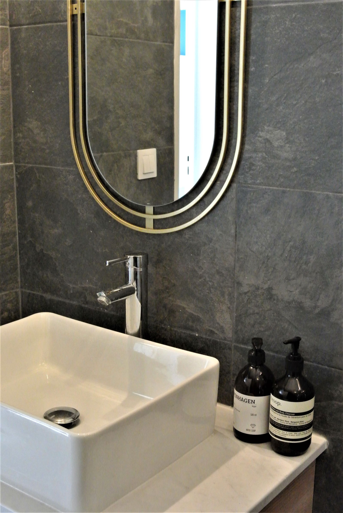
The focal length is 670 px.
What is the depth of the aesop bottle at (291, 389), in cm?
115.0
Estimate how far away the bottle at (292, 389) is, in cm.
115.0
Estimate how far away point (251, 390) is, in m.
1.159
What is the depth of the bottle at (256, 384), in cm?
119.6
